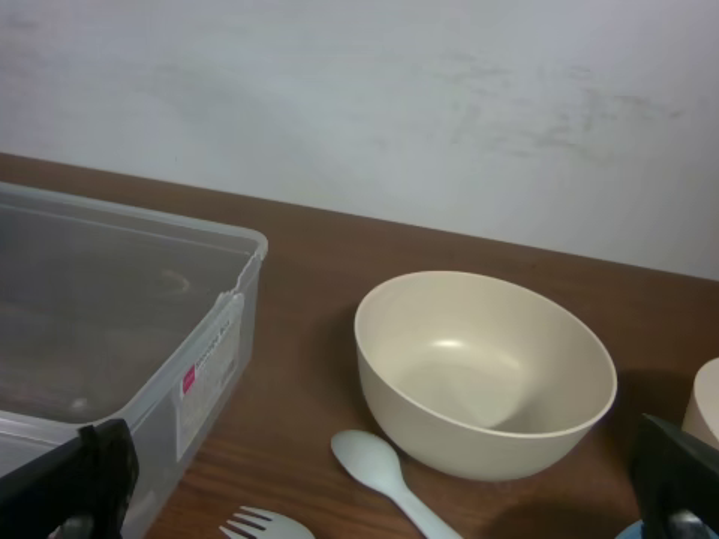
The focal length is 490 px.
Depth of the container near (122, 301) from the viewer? Approximately 0.377 meters
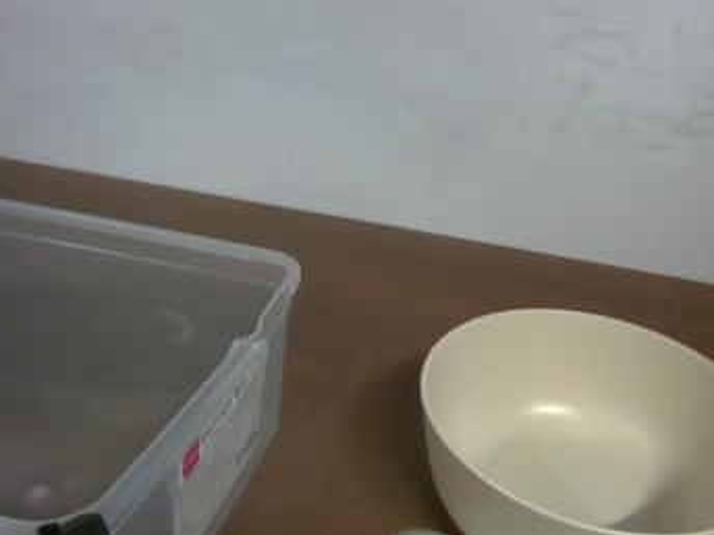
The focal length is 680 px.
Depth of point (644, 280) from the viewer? Approximately 0.584 meters
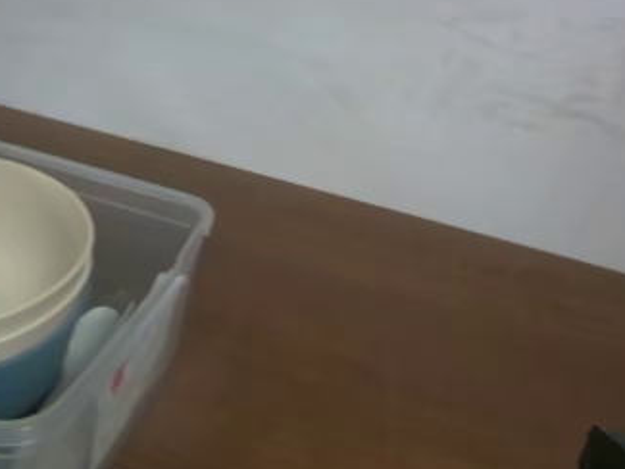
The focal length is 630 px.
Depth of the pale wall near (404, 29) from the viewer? Approximately 0.577 meters
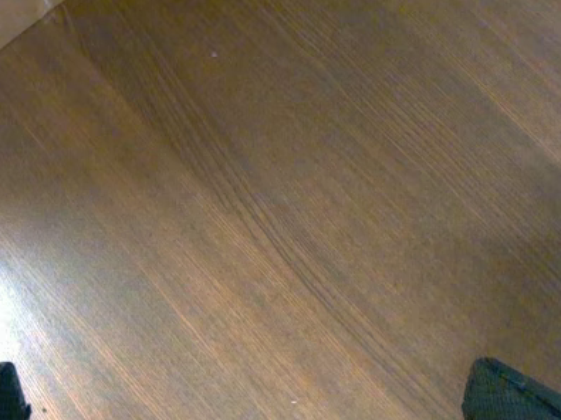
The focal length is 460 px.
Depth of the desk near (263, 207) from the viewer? Approximately 0.459 meters
